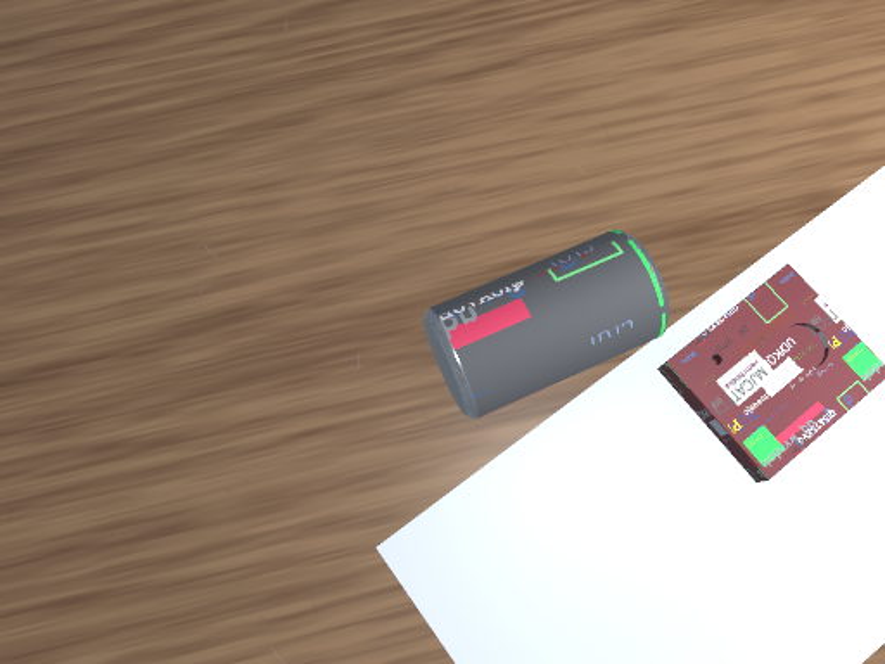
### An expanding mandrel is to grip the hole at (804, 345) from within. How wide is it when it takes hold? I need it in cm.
2.7

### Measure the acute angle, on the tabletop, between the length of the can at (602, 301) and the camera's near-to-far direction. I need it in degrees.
64

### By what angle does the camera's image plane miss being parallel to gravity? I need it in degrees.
74

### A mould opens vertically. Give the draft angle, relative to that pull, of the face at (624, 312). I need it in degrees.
58

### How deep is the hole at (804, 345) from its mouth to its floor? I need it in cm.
0.5

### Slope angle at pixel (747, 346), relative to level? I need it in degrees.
0

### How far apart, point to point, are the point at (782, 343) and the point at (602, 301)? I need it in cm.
12.6

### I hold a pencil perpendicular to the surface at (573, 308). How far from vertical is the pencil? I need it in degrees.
10

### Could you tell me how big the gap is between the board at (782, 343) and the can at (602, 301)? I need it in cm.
1.5

